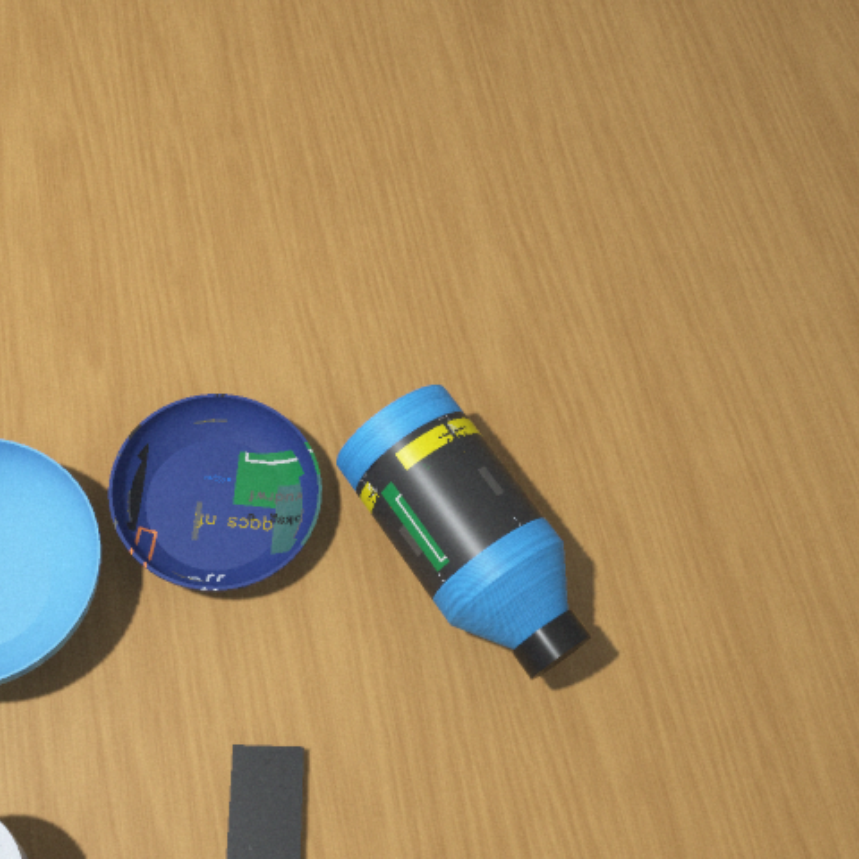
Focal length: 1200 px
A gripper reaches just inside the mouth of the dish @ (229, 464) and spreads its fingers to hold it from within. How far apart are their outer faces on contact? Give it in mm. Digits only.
87

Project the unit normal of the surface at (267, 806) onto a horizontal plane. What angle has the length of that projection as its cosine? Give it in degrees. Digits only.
90

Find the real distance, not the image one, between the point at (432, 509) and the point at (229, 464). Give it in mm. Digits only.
103

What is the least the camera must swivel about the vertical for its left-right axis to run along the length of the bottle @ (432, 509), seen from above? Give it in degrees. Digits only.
54

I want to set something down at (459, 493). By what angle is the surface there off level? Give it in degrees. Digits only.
8

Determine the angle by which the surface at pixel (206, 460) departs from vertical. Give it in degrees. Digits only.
90

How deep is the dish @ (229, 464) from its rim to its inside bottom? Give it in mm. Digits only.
18

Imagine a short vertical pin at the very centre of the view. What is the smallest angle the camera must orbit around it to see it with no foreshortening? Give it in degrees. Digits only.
63

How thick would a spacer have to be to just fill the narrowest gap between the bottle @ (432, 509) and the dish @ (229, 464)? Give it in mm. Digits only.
8

